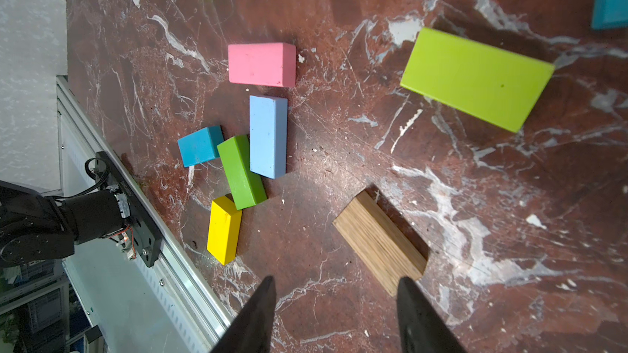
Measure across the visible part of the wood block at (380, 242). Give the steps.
Actual size ~ 3.2 cm
Edge pixels: (361, 259), (398, 228)
Size in pixels = sqrt((398 - 361)**2 + (259 - 228)**2) = 48 px
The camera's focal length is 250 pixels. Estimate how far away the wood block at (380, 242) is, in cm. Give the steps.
Depth = focal length * actual size / size in pixels = 250 * 3.2 / 48 = 16.7 cm
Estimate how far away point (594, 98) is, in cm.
11.1
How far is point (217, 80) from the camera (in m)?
0.242
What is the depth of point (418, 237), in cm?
16.2
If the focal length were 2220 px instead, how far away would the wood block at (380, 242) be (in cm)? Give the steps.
Depth = focal length * actual size / size in pixels = 2220 * 3.2 / 48 = 148.0 cm
